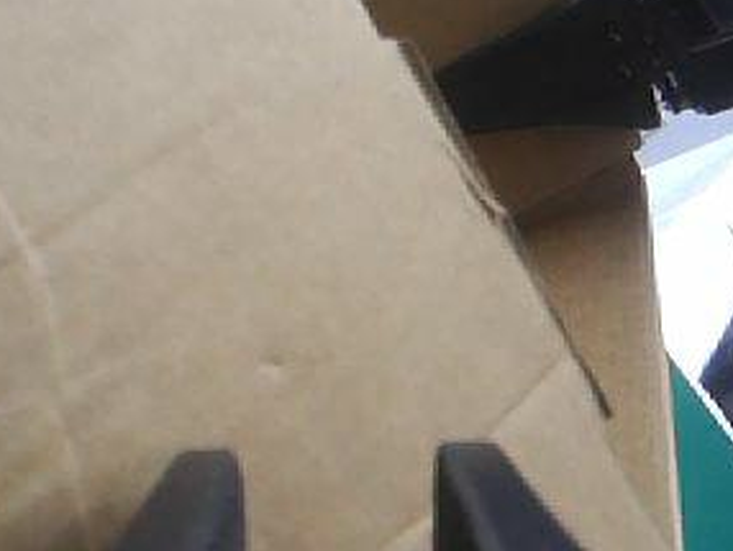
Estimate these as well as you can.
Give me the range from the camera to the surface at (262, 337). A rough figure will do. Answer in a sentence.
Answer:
The camera sees the surface at (262, 337) at a depth of 13 cm.
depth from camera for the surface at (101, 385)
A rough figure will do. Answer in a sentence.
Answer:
Seen from the camera, the surface at (101, 385) lies at a depth of 12 cm.
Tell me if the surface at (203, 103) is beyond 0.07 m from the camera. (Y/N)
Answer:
Y
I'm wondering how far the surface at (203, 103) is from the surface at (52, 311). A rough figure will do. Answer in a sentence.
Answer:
The actual distance between the surface at (52, 311) and the surface at (203, 103) is close to 3 cm.
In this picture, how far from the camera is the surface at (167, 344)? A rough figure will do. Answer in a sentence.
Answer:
The distance from the camera to the surface at (167, 344) is 13 cm.
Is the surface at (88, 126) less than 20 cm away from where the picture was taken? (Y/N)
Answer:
Y
